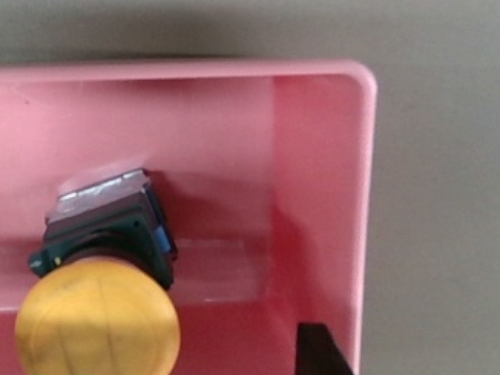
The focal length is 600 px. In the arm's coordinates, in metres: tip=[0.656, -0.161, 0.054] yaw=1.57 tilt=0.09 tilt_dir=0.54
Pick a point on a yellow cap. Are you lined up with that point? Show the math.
Yellow cap: at (95, 325)
Going straight down, the gripper lands at: (127, 337)
Offset right in the picture ≈ -0.007 m
Offset up in the picture ≈ 0.018 m
Picture right, in the arm's axes = (cos(yaw), sin(yaw)) = (cos(1.57), sin(1.57)) = (0.001, 1.000)
Picture up, in the arm's axes = (-sin(yaw), cos(yaw)) = (-1.000, 0.001)
Move = offset right · picture right + offset up · picture up = -0.007 · (0.001, 1.000) + 0.018 · (-1.000, 0.001) = (-0.018, -0.007) m
Goal = tip + move = (0.656, -0.161) + (-0.018, -0.007) = (0.638, -0.168) m
Length of the move = √((-0.018)² + (-0.007)²) = 0.019 m
Lined up (within 0.02 m)? 0.019 < 0.02, so yes
